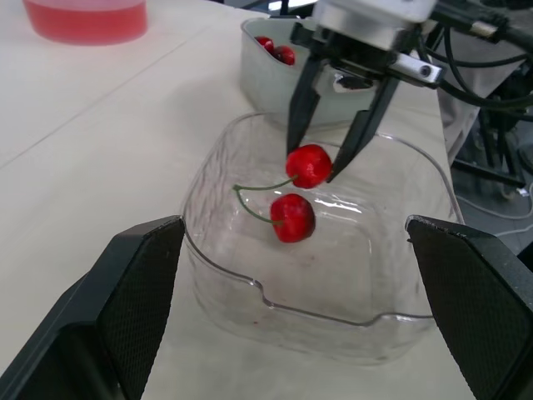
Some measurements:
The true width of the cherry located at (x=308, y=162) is 1.1 inches.
